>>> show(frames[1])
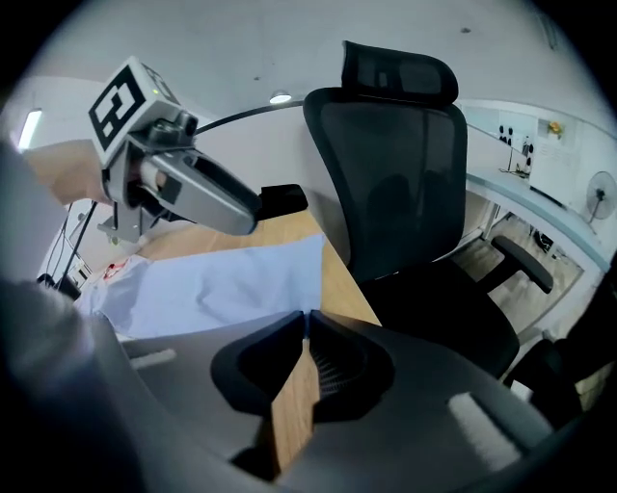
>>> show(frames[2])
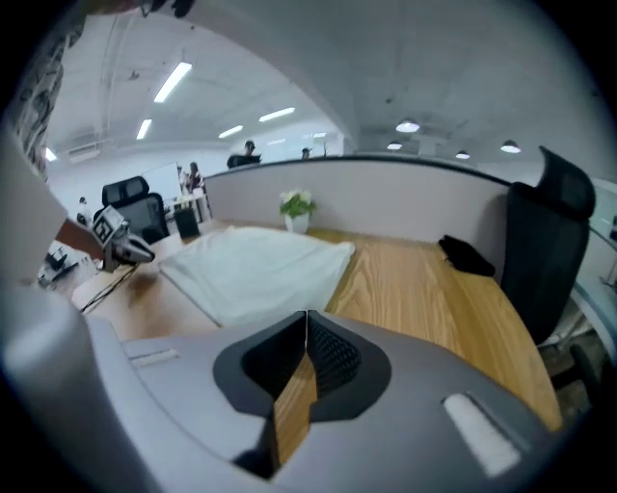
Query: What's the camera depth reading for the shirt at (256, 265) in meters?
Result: 0.316 meters
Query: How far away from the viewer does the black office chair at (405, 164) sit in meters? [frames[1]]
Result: 0.298 meters
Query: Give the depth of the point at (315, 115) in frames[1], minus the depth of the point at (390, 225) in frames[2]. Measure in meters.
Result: -0.178 meters
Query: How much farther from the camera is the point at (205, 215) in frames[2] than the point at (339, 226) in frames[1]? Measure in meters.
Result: 2.897 meters
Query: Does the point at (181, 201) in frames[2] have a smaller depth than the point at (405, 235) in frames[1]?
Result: no
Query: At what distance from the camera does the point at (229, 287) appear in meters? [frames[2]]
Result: 0.254 meters
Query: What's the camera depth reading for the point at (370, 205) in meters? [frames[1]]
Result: 0.336 meters
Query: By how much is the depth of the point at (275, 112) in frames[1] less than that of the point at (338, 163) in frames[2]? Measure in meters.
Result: 0.126 meters
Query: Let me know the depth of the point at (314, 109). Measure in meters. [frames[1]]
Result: 0.260 meters
